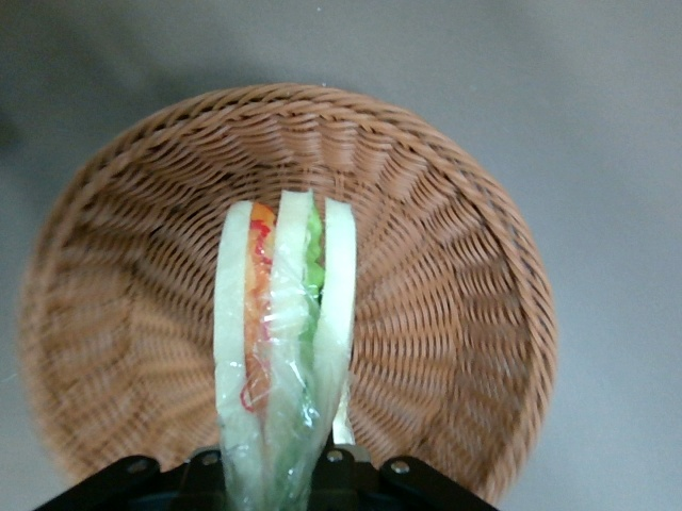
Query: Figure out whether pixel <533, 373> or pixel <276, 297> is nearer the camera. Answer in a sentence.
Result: Pixel <276, 297> is in front.
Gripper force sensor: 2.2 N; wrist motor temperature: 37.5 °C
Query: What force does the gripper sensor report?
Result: 2.2 N
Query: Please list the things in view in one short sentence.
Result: The view contains a wrapped sandwich, a round woven basket, a black gripper and a plain grey surface.
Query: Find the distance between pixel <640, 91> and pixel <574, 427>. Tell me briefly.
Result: About 8.9 inches, straight-line.
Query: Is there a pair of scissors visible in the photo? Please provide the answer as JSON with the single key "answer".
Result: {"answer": "no"}
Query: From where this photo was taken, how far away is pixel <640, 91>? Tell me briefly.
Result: Approximately 10.1 inches.
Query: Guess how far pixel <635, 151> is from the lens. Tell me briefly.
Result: 10.3 inches, roughly.
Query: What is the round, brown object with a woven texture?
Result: A wicker basket
